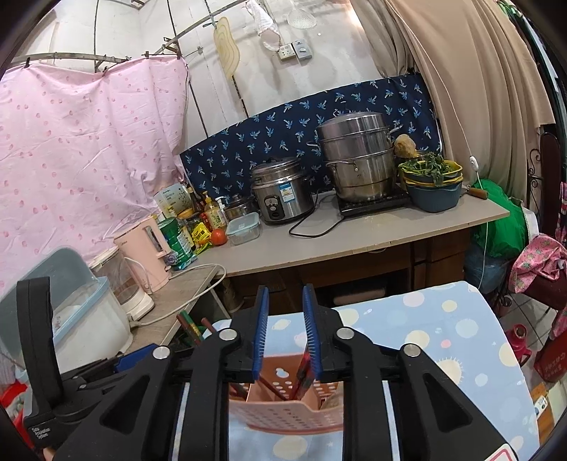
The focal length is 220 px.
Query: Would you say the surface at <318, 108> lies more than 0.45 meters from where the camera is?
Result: yep
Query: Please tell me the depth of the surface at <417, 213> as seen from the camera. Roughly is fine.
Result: about 0.67 meters
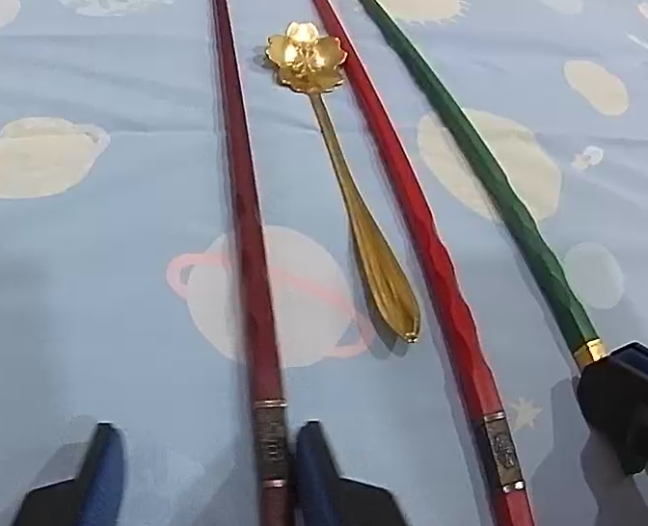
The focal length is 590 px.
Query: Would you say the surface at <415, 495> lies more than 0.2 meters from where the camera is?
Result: nope
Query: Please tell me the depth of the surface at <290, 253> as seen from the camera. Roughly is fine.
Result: about 0.16 meters
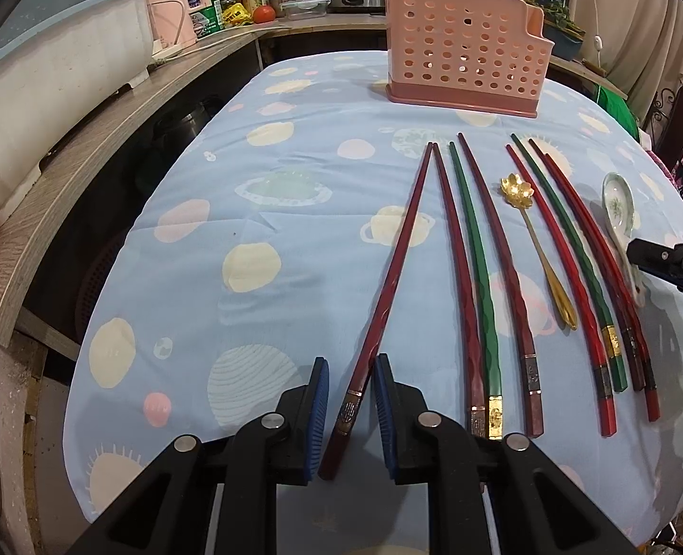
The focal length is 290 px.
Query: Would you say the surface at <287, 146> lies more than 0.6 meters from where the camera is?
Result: nope
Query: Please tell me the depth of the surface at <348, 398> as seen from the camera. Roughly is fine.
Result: about 0.12 meters
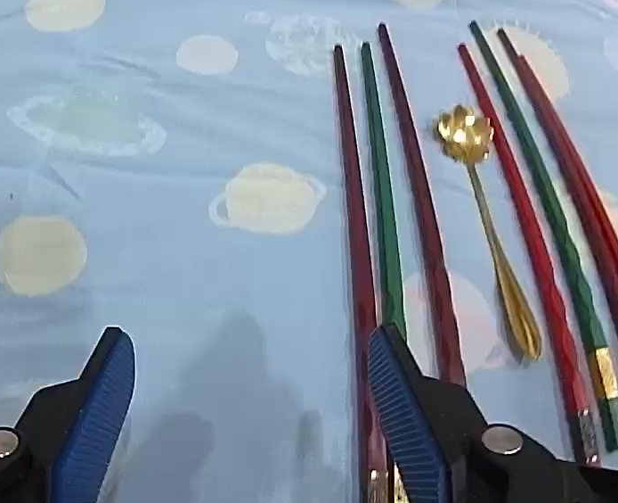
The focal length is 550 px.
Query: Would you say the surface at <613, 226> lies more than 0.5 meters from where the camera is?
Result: nope
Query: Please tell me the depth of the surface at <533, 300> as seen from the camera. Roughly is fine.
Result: about 0.20 meters
